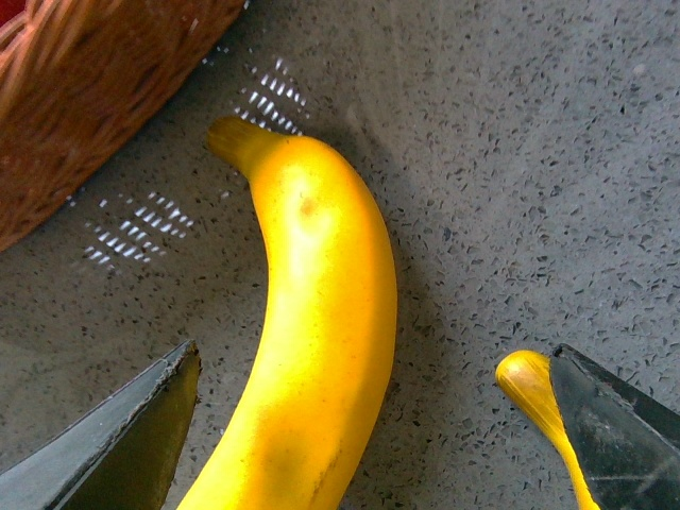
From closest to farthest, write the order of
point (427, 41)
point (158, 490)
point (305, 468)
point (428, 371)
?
point (158, 490) → point (305, 468) → point (428, 371) → point (427, 41)

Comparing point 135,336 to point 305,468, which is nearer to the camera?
point 305,468

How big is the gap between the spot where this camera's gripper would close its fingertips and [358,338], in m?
0.011

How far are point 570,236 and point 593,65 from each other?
6.3 centimetres

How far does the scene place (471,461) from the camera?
0.132 metres

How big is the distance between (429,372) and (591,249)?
0.066m

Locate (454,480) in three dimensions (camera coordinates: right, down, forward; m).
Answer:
(0.036, 0.069, 0.132)

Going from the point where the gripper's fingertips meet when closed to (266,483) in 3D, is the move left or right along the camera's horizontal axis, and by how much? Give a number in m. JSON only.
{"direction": "left", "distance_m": 0.026}

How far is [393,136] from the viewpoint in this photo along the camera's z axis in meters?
0.158

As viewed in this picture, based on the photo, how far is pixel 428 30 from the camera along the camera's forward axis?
16.2 centimetres

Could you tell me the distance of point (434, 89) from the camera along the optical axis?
158 millimetres

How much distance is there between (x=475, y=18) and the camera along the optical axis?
0.522 ft

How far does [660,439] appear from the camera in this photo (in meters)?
0.069

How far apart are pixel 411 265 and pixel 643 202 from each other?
3.02 inches

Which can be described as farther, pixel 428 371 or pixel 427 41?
pixel 427 41

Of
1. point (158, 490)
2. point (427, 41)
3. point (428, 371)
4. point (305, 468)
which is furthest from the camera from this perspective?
point (427, 41)

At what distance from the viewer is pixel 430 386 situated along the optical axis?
13.9 cm

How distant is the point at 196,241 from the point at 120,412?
0.103m

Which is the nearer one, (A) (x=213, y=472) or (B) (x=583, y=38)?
(A) (x=213, y=472)

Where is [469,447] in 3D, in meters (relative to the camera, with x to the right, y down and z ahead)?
(0.041, 0.059, 0.133)

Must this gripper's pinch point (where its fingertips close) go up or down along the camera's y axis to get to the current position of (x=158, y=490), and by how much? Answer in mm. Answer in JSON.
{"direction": "down", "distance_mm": 22}

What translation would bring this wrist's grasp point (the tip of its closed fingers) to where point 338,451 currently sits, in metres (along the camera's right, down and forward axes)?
(-0.008, 0.026, 0.006)

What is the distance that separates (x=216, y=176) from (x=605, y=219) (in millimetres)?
142

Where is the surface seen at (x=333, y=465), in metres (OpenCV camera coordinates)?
(-0.002, 0.052, 0.106)

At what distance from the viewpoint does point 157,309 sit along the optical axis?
6.52 inches

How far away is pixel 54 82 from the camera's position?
0.389 ft

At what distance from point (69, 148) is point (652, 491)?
18.9 centimetres
